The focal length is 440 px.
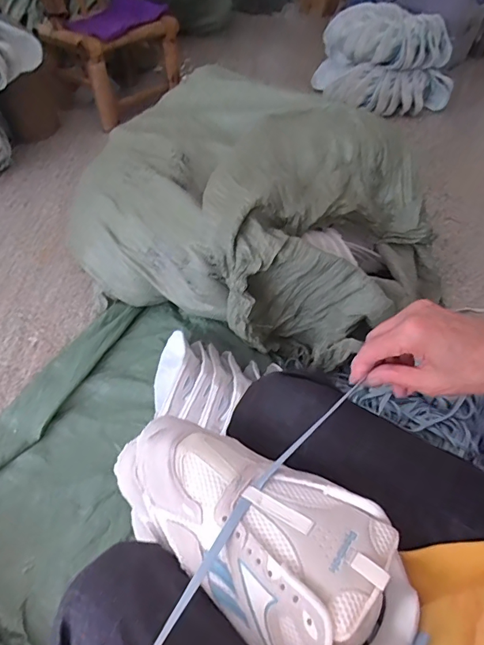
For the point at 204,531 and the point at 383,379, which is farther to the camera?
the point at 383,379

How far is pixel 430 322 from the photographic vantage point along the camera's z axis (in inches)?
13.48

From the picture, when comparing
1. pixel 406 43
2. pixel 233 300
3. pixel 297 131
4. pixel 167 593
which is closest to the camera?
pixel 167 593

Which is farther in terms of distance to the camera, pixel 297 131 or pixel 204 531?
pixel 297 131

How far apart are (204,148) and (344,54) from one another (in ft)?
3.59

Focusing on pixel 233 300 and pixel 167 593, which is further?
pixel 233 300

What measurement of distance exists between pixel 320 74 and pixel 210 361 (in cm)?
163.0

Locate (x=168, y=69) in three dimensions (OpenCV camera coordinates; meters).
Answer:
(-0.277, -0.954, 1.646)

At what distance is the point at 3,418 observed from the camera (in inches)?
33.24

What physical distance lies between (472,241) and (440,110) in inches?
39.42

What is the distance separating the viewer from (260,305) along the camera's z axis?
837mm

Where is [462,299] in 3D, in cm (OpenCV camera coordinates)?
(60.1, -6.4, 119.0)

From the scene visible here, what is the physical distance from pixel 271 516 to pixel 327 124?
33.41 inches

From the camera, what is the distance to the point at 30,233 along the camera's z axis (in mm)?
1221

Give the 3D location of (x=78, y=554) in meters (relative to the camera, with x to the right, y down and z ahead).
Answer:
(-0.264, 0.375, 0.704)

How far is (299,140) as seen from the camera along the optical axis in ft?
2.97

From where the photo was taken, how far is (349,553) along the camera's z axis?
0.954ft

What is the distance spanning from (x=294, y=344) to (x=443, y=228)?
763 mm

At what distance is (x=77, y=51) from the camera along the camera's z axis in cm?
136.6

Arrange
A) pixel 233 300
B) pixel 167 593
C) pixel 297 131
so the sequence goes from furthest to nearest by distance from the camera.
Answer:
pixel 297 131 > pixel 233 300 > pixel 167 593

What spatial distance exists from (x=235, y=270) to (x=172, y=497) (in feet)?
1.60

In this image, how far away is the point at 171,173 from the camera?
0.91m

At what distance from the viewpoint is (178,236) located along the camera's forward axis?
32.67 inches
